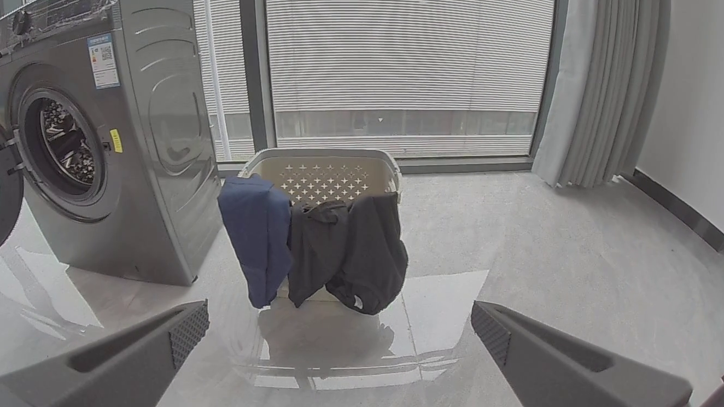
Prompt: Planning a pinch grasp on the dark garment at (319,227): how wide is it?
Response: 11.0 centimeters

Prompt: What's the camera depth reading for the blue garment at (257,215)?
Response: 56.2 centimeters

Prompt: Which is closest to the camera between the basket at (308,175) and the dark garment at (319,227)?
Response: the dark garment

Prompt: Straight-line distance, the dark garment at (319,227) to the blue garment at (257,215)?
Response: 12.8 centimeters

